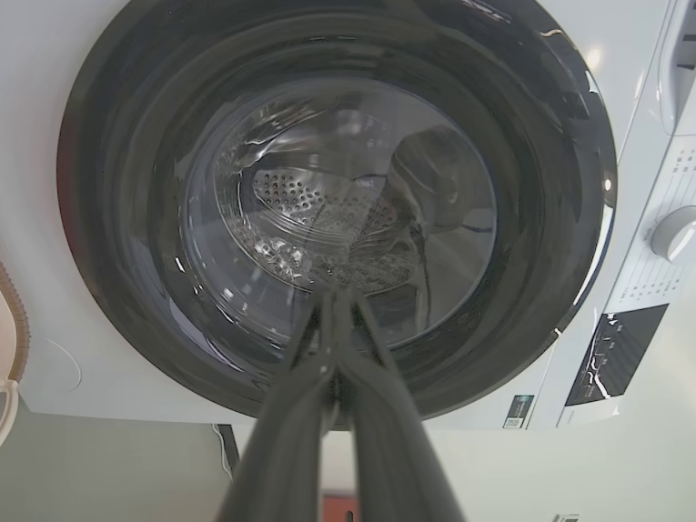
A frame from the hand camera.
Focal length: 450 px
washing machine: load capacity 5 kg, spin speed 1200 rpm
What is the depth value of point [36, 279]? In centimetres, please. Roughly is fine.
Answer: 53
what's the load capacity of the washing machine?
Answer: 5 kg
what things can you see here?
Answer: a washing machine, its round door, a knob, a dark display panel, part of a basket-like item and a gripper
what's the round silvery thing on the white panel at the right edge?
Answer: a control knob
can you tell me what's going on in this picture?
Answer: a gripper is pointing at the closed round door of a white front-loading washing machine, which looks turned sideways in the shot.
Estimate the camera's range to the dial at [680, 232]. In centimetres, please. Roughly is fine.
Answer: 46
